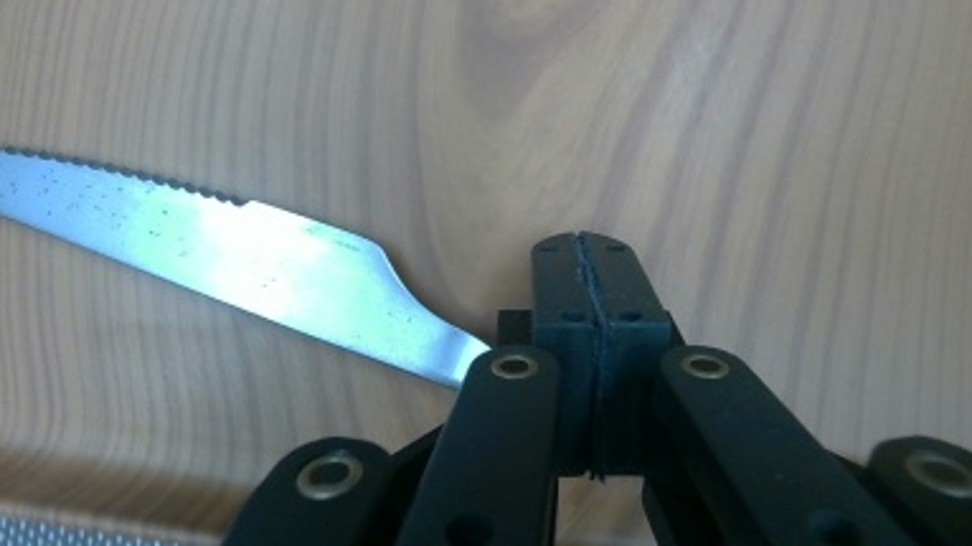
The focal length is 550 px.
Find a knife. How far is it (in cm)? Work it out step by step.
Location: (255, 257)
Edges: (223, 302), (261, 204)
Size in the image = √((261 - 223)² + (302 - 204)²) = 105 px
Real size ≈ 2.0 cm
Distance = focal length · real size / size in the image = 550 · 2.0 / 105 = 10.5 cm
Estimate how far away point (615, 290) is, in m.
0.09
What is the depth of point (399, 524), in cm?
6.2
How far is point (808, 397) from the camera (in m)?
0.11
